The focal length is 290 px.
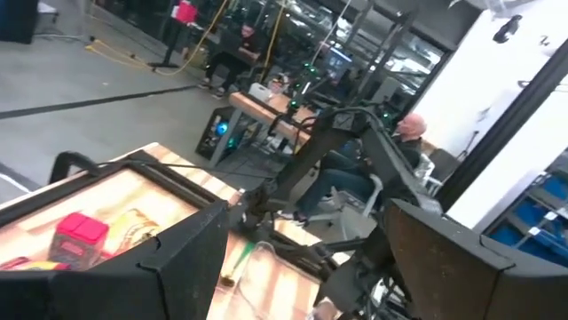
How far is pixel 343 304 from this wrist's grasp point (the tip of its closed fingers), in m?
0.40

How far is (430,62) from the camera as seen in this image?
13.155 feet

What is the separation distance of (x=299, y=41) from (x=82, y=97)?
297.9 centimetres

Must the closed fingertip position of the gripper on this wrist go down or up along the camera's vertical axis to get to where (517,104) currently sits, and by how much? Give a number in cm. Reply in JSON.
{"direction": "up", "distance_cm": 14.0}

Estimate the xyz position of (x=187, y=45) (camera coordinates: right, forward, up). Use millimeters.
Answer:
(-1614, 4705, 1923)

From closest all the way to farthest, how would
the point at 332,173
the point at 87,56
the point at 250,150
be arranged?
the point at 332,173 < the point at 250,150 < the point at 87,56

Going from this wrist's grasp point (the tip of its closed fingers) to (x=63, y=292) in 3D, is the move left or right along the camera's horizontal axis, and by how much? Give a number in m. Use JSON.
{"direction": "left", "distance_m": 0.038}

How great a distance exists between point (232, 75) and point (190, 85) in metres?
0.69

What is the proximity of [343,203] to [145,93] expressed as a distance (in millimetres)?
2679

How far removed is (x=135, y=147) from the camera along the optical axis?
2436mm

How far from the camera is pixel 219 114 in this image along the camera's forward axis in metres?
2.62

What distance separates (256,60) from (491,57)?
315.5 cm

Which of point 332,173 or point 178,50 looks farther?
point 178,50

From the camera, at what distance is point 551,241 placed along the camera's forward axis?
3.47m

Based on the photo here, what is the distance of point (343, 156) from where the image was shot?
222.4 cm

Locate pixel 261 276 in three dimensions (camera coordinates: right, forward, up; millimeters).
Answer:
(-58, 687, -273)

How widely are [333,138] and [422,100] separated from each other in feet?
13.14

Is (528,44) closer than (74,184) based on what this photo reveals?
No

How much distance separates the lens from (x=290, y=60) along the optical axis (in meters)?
4.42

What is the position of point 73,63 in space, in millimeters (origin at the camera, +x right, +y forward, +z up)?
(-2363, 3157, 1101)

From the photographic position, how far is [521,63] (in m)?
3.56

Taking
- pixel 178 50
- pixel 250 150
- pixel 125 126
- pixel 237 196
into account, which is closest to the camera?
pixel 237 196

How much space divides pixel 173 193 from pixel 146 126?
233.9cm

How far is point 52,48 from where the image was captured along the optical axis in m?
3.22

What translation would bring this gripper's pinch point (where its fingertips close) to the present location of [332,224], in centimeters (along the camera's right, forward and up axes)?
(44.0, 266.9, -57.6)

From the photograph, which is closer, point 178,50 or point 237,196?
point 237,196

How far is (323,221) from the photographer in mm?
2776
